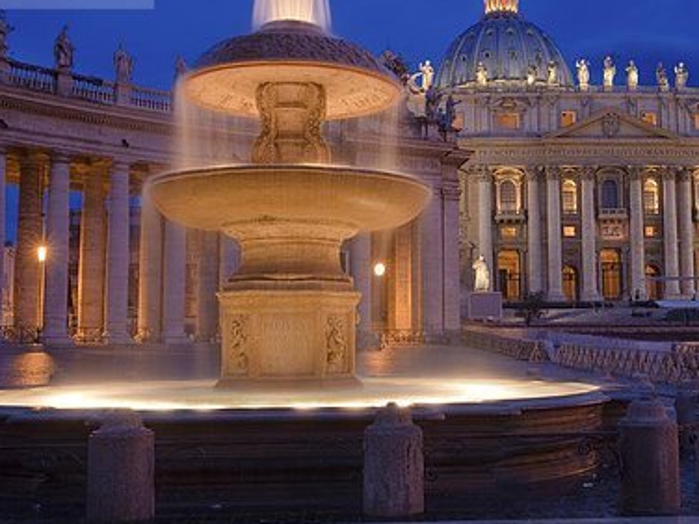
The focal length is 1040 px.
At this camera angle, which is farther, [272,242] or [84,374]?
[84,374]

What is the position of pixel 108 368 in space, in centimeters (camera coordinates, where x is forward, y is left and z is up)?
(2598, 586, -261)

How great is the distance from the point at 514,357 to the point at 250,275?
76.0ft

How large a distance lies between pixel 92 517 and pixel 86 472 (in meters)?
0.97

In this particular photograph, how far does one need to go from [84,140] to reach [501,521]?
104ft

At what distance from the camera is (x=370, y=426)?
9.42m

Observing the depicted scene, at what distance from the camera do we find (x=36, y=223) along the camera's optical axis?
3926 centimetres

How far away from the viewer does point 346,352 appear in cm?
1423

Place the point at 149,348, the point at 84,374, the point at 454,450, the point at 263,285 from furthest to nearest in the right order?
the point at 149,348
the point at 84,374
the point at 263,285
the point at 454,450

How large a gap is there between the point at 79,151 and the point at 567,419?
29743 mm

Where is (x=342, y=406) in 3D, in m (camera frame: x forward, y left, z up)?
(11.42, 0.07, -1.57)

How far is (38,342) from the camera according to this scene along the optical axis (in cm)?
3721

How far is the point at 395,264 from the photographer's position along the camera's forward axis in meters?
48.8

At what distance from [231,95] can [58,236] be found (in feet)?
74.9

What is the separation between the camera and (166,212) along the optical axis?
14.9 metres

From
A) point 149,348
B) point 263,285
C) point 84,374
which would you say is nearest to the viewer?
point 263,285

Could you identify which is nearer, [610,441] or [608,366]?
[610,441]

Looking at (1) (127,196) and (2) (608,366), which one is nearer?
(2) (608,366)

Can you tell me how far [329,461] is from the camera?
999 cm

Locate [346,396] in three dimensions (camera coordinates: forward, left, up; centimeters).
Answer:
(1315, 3, -170)

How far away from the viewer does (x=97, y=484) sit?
9.20m

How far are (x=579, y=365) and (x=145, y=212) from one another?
58.2 ft

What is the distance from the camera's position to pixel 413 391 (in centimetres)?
1488
